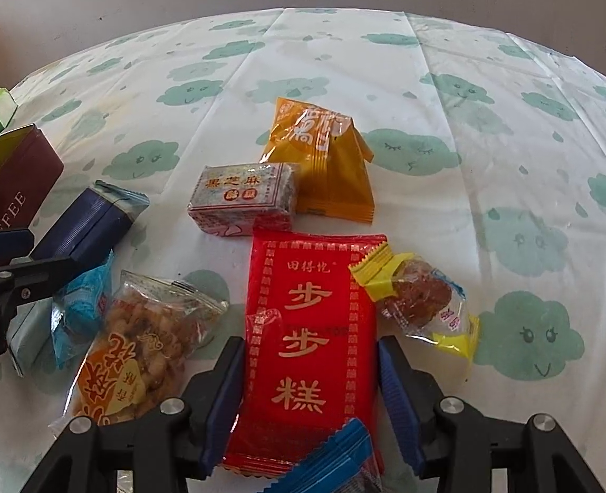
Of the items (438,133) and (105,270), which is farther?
(438,133)

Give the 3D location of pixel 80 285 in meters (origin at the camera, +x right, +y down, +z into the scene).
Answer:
(-0.103, 0.017, 0.123)

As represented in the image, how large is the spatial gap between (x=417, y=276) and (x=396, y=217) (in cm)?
5.6

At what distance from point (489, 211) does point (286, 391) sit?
14.3 cm

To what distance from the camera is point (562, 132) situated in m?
0.205

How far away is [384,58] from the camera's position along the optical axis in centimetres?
27.2

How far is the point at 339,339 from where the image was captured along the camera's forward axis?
111mm

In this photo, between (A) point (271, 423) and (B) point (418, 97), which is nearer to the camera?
(A) point (271, 423)

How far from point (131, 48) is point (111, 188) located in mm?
384

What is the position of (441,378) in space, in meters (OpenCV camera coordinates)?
(0.056, 0.053, 0.116)

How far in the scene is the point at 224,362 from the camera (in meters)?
0.096

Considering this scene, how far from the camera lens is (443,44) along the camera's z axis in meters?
0.300

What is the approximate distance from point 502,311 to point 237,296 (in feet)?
0.407

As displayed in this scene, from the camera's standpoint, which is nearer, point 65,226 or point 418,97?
point 65,226

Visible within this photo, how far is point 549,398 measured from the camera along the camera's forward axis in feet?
0.333

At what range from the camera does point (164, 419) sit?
0.217 ft

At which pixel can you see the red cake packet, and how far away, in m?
(311, 341), 0.111 m

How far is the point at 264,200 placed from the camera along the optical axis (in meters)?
0.142
